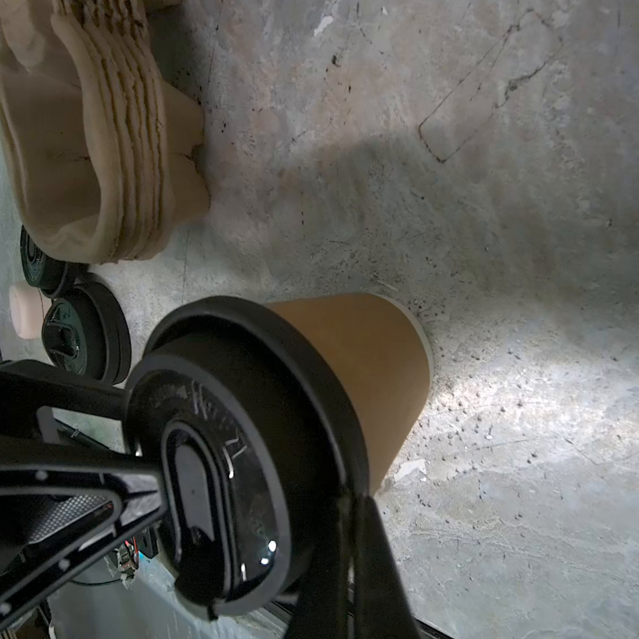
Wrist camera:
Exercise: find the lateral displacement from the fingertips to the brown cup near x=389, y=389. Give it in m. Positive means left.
-0.015
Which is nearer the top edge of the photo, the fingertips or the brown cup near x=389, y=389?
the brown cup near x=389, y=389
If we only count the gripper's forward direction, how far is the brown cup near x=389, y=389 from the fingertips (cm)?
4.2
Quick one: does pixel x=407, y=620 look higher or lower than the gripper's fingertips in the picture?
lower
